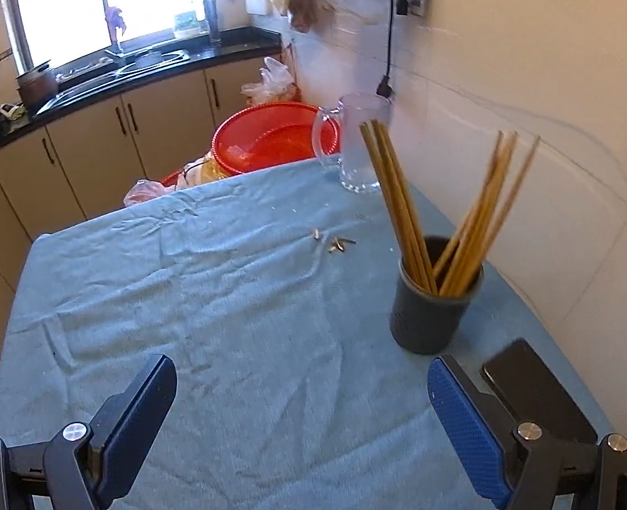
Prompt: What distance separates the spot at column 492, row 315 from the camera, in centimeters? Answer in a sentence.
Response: Relative to the camera, the spot at column 492, row 315 sits at a depth of 37.7 cm.

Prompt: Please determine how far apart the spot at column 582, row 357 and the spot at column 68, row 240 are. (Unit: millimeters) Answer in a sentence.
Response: distance from the spot at column 582, row 357 to the spot at column 68, row 240 is roughly 895 mm

